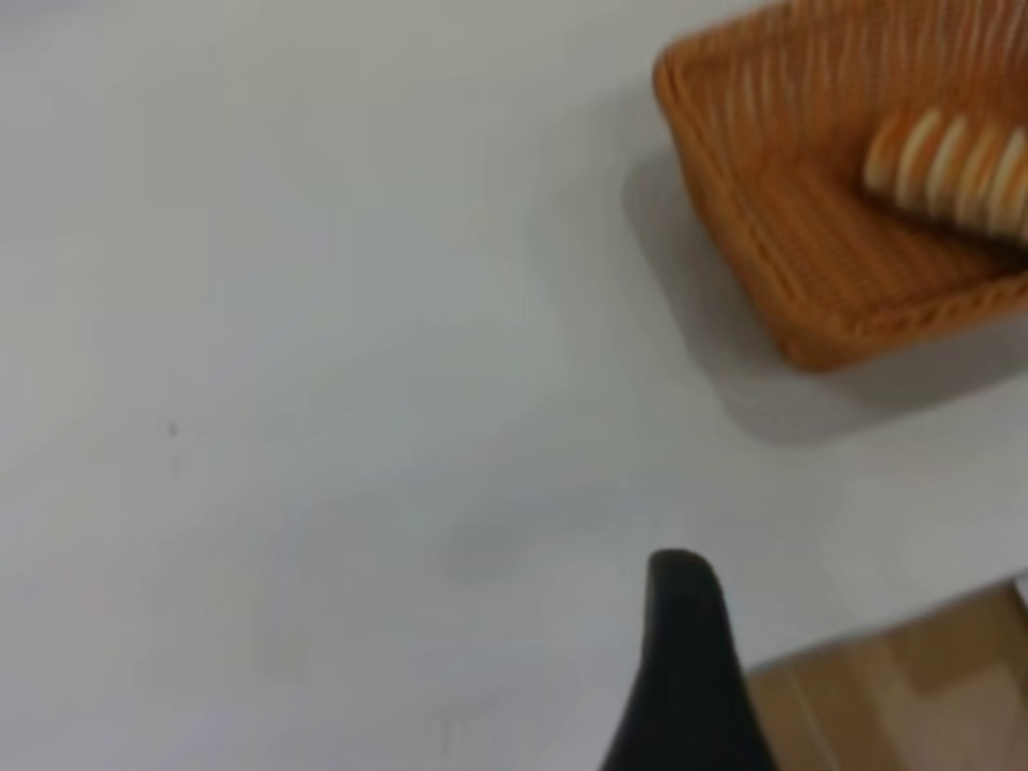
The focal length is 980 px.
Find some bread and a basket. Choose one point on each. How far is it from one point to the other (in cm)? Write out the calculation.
Bread: at (943, 164), depth ≈ 51.2 cm
Basket: at (776, 97), depth ≈ 54.9 cm
Gap across the image ≈ 9.0 cm
Depth gap = 54.9 − 51.2 = 3.7 cm
Distance = √(gap across the image² + depth gap²) = √(9.0² + 3.7²) = 9.7 cm
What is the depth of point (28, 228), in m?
0.574
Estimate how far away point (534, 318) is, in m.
0.542
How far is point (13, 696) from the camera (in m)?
0.446
